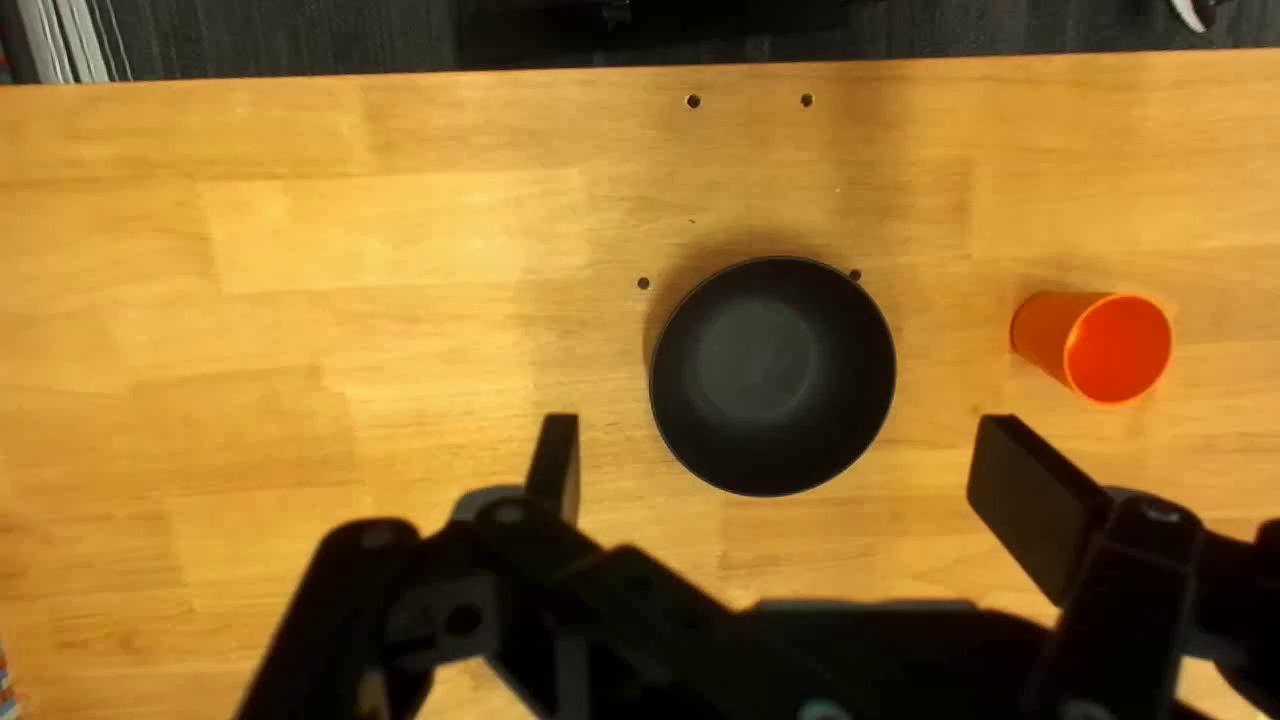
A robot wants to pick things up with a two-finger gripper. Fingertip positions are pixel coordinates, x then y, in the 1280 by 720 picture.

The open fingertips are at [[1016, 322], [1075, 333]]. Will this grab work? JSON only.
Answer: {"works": true}

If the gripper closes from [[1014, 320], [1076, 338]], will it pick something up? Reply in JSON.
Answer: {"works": true}

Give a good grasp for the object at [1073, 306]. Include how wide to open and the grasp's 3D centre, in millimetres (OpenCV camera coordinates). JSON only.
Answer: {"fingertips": [[1030, 384], [1092, 272]], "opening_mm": 89, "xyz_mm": [302, -24, 530]}

